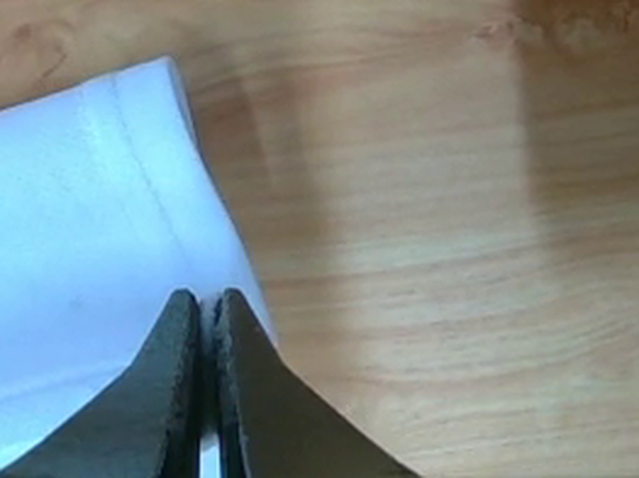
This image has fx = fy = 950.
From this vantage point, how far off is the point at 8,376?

18.5 cm

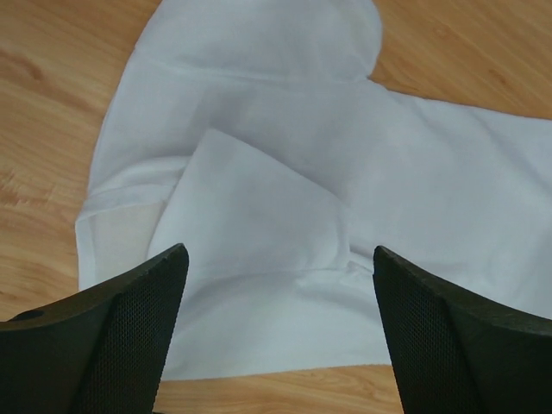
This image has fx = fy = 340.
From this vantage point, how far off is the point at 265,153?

29.0 cm

